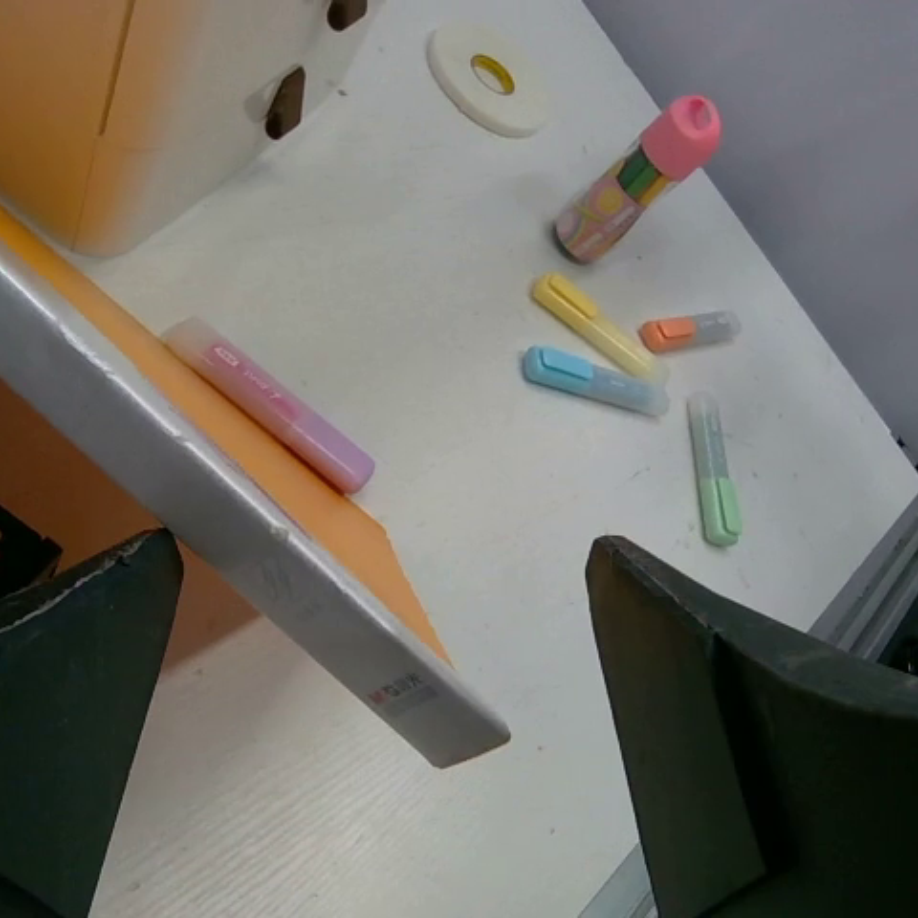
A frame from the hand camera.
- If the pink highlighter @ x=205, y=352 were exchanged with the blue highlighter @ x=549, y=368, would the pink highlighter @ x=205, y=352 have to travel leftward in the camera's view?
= no
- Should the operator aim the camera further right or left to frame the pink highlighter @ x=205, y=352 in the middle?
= left
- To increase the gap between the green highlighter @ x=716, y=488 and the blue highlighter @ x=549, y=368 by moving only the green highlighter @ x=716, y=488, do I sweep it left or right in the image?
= right
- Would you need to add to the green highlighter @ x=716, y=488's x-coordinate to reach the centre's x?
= no
